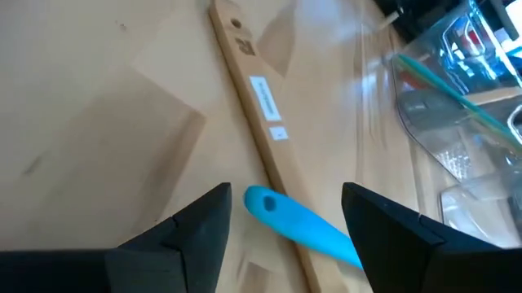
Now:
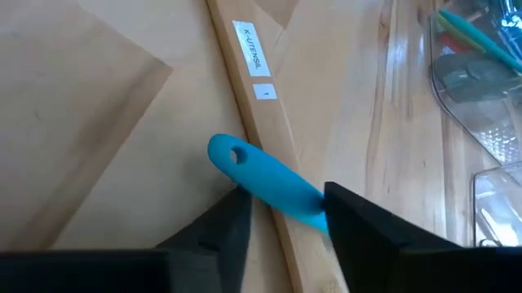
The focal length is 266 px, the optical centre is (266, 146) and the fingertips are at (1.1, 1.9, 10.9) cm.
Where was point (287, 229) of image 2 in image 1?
[310, 260]
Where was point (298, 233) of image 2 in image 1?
[318, 263]
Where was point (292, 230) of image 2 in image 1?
[314, 261]
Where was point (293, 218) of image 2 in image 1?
[313, 250]
